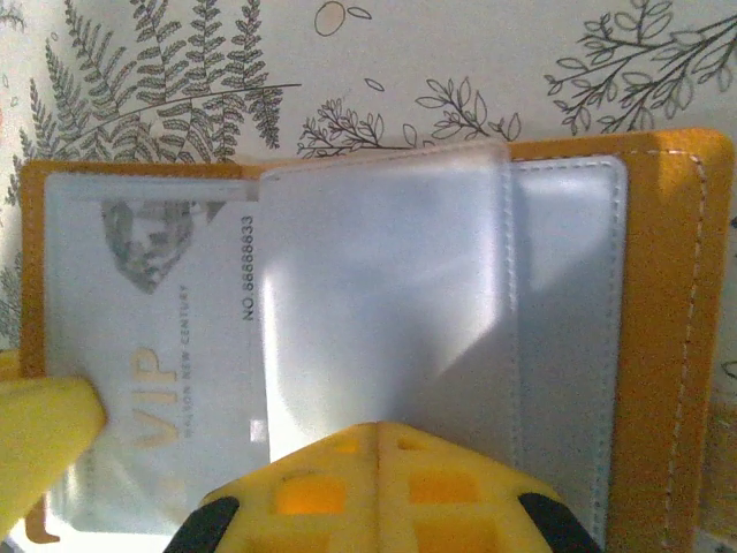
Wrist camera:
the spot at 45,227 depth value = 11.3 cm
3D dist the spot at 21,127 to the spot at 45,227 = 10.6 cm
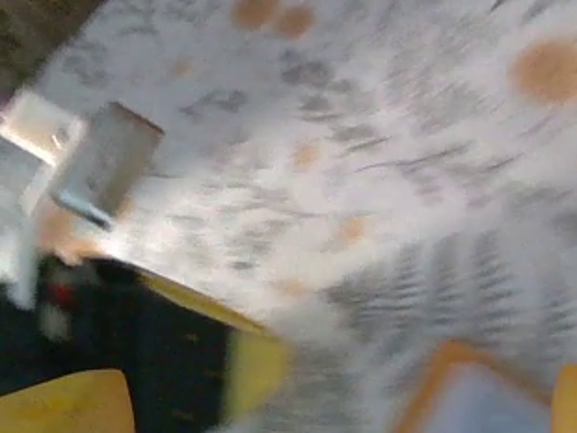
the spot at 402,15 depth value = 42.1 cm
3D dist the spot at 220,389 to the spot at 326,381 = 8.4 cm
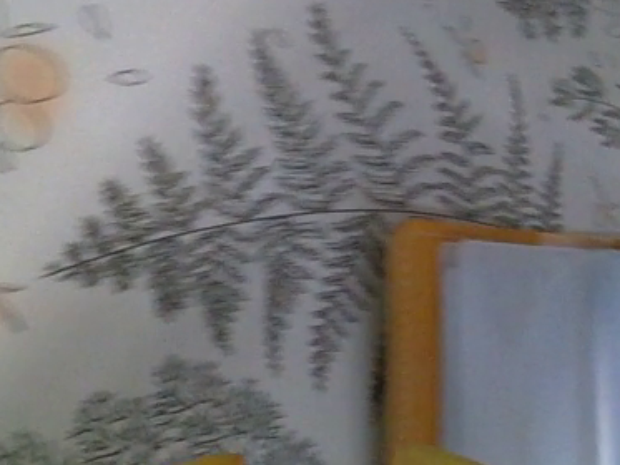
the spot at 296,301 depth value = 14.8 cm
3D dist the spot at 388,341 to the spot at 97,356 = 7.0 cm
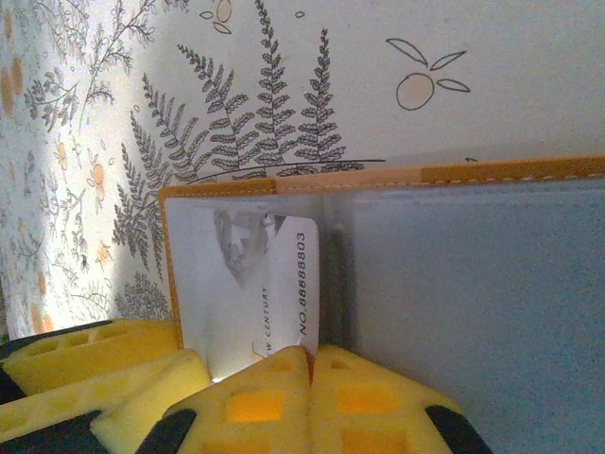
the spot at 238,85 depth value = 11.6 cm
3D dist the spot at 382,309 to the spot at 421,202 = 2.6 cm
